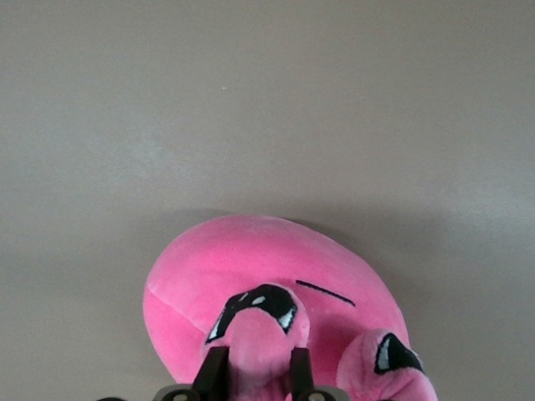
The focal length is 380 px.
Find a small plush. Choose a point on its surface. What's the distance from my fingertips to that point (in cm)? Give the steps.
Where the fingertips would meet: pixel (257, 384), depth: about 16.4 cm
Small plush: pixel (264, 287), depth: about 17.3 cm
Forward = object depth - fingertip depth = 17.3 - 16.4 = 0.9 cm
Right of the fingertips: about 0.2 cm
Down from the fingertips: about -4.1 cm
Distance = sqrt(forward^2 + right^2 + down^2) = sqrt(0.9^2 + 0.2^2 + (-4.1)^2) = 4.2 cm
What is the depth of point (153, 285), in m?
0.229
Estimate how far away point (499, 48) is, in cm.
31.2
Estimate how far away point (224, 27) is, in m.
0.302
